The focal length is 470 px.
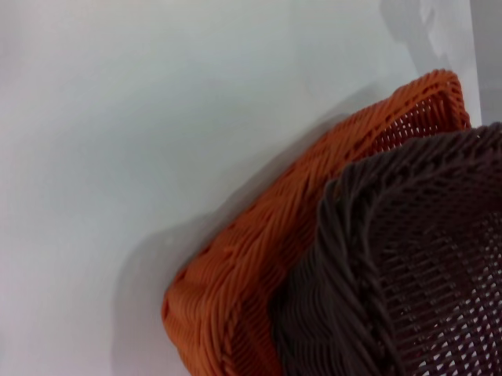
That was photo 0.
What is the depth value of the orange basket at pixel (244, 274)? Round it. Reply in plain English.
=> From where the picture was taken, the orange basket at pixel (244, 274) is about 22 cm away.
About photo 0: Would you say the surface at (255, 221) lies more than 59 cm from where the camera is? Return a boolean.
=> false
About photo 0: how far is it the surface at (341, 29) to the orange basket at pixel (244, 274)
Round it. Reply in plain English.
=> Going straight from the surface at (341, 29) to the orange basket at pixel (244, 274) covers 26 cm.
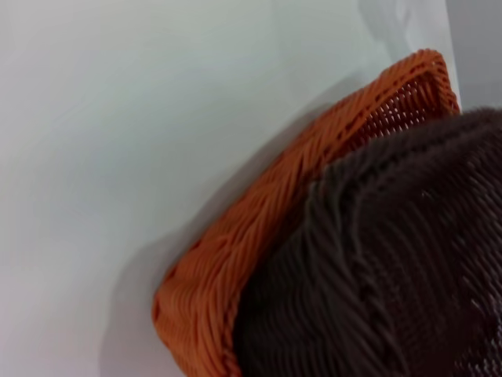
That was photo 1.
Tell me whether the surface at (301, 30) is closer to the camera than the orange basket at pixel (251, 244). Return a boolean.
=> false
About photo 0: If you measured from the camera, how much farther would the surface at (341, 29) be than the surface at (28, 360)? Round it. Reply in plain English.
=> The surface at (341, 29) is more remote from the camera than the surface at (28, 360) by 16 cm.
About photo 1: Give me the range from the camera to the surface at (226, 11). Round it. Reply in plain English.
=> The surface at (226, 11) sits 31 cm from the camera.
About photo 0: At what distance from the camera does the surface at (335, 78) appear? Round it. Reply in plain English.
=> The estimated depth of the surface at (335, 78) from the camera is 40 cm.
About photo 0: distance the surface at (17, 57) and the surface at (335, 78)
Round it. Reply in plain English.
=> The distance from the surface at (17, 57) to the surface at (335, 78) is 25 cm.
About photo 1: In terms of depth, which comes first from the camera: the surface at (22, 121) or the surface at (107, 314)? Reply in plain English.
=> Weighing the surface at (22, 121) against the surface at (107, 314) for camera distance, the nearer is the surface at (22, 121).
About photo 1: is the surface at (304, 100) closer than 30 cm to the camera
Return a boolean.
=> false
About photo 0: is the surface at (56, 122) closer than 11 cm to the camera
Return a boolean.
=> false
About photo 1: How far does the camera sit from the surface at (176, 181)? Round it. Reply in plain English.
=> The surface at (176, 181) appears at a camera distance of 29 cm.
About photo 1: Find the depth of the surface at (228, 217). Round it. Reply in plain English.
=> From where the picture was taken, the surface at (228, 217) is about 28 cm away.
